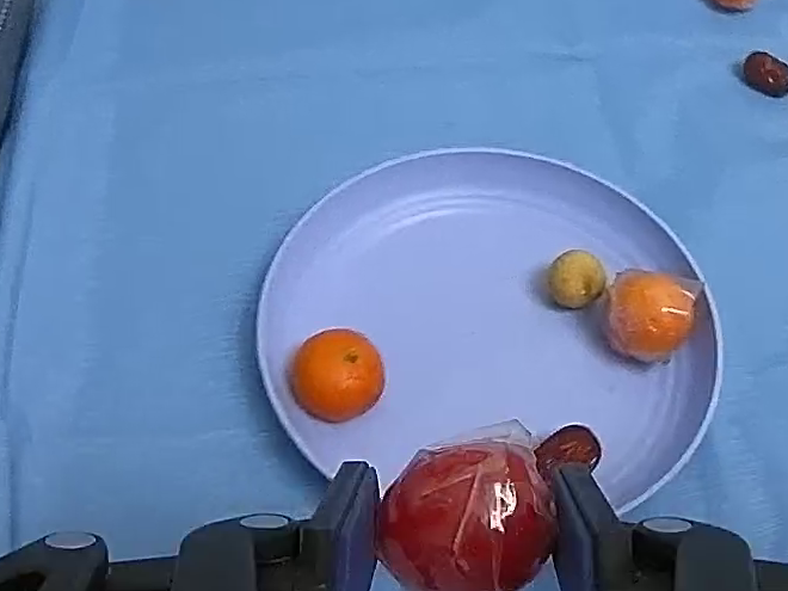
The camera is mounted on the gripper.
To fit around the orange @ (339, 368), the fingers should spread 1.4in.
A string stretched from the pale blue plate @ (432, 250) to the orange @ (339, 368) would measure 3.6in.
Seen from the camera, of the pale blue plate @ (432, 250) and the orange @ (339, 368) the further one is the pale blue plate.
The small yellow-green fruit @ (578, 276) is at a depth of 15.4in.
